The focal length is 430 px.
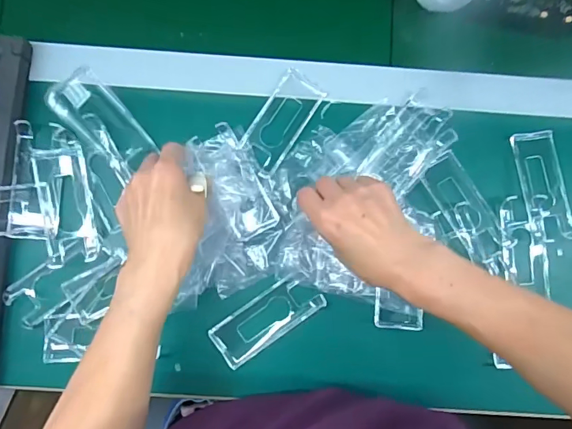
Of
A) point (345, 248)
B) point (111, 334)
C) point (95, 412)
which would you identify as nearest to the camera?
point (95, 412)

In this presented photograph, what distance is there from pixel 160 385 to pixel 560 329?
33.6 centimetres

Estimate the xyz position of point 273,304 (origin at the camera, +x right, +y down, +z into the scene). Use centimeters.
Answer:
(-1.2, 8.8, 41.7)

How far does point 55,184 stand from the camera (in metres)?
0.41

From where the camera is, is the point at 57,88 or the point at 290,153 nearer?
the point at 57,88

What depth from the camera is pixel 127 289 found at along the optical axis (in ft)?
1.01

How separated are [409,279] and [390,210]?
0.193 feet

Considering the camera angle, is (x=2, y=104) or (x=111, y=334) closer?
(x=111, y=334)

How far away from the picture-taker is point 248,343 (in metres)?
0.41

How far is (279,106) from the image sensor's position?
0.42 meters

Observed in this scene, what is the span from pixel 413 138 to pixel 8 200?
0.39 m

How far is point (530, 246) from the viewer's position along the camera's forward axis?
427 mm

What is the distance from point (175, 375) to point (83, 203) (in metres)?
0.19

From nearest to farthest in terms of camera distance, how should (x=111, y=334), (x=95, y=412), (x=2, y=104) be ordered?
1. (x=95, y=412)
2. (x=111, y=334)
3. (x=2, y=104)

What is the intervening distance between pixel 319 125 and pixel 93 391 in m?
0.30

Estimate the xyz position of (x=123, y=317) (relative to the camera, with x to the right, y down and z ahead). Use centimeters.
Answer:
(-11.3, 7.1, 29.5)

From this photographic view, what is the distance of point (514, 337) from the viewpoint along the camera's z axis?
10.76 inches

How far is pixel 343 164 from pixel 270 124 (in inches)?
3.21

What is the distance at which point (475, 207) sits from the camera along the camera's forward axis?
0.42m

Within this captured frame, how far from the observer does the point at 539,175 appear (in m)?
0.43

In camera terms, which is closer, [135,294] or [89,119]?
[135,294]

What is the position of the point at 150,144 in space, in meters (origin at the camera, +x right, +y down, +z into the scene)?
(-0.129, -0.067, 0.407)

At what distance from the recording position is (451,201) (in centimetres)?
42.2
